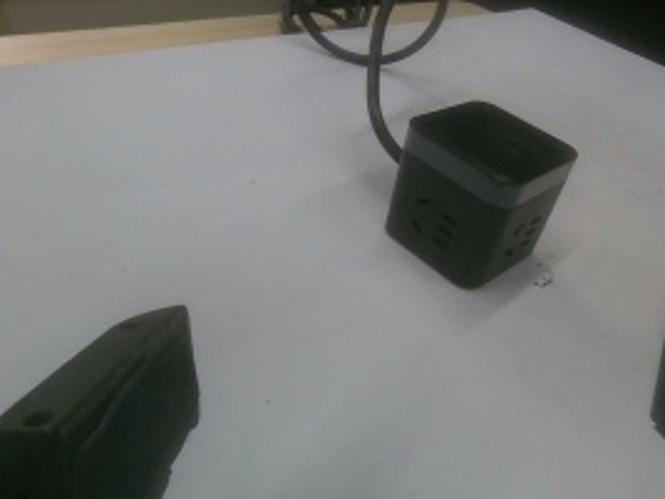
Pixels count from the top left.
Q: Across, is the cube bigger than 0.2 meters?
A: no
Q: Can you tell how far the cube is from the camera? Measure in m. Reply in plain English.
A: Seen from the camera, the cube lies at a depth of 0.213 meters.
